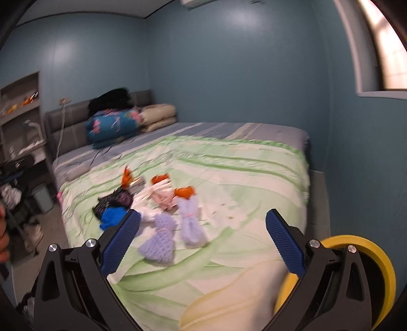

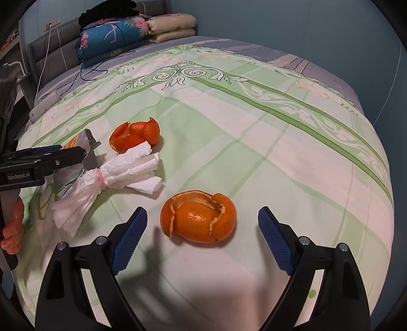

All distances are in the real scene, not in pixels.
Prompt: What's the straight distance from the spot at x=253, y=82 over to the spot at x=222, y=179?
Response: Just about 10.8 inches.

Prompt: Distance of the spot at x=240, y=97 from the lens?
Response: Somewhere near 10.6 inches.

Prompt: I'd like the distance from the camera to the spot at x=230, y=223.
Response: About 4.5 inches from the camera.

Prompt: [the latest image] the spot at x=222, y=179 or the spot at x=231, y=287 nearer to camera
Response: The spot at x=231, y=287, I think.

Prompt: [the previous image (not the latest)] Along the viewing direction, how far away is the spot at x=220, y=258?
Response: About 9.8 inches.

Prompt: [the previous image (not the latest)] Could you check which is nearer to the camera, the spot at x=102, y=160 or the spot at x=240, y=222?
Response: The spot at x=240, y=222 is in front.

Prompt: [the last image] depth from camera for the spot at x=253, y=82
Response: About 12.4 inches from the camera.

